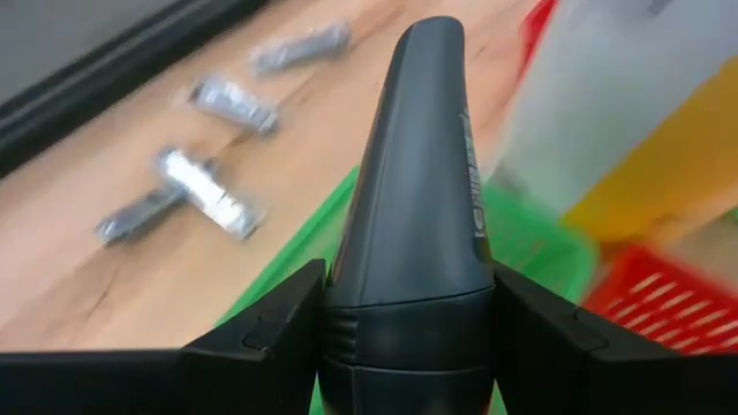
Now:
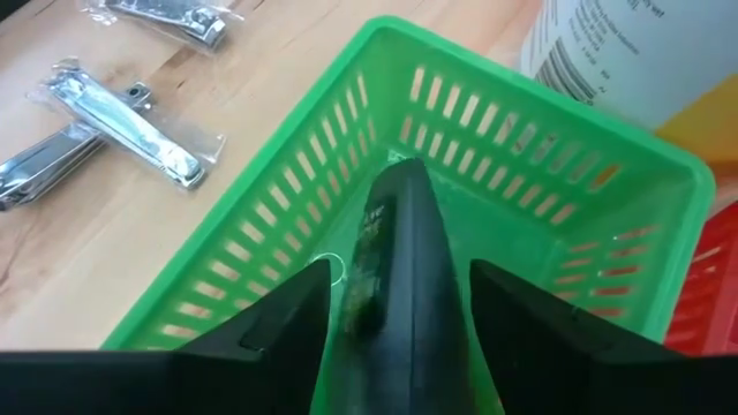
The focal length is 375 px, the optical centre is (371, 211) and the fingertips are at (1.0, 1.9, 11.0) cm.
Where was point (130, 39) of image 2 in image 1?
[206, 124]
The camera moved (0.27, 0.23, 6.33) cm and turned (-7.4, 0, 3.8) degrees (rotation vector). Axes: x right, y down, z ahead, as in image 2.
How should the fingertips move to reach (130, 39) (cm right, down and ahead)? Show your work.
Same point in image 1: (206, 124)
Lens distortion: small
With the camera's turn undone = (206, 124) rotated by (7.4, 0, -3.8) degrees = (193, 83)
Parallax in x = 193 − 130 = 63 px
Pixels from centre = 193 − 371 = -178 px
Depth = (focal length × move right − pixels from centre × move ahead) / parallax = (375 × 0.27 − (-178) × 6.33) / 63 = (101.25 − (-1126.74)) / 63 = 1227.99 / 63 = 19.5 cm
Right of the camera ≈ -12.7 cm
Down from the camera ≈ -9.0 cm
Offset = (right, down, depth) − fingertips = (-12.7, -9.0, 19.5) − (1.0, 1.9, 11.0) = (-13.7, -10.9, 8.5) cm
Would closing now pinch that exact spot? no
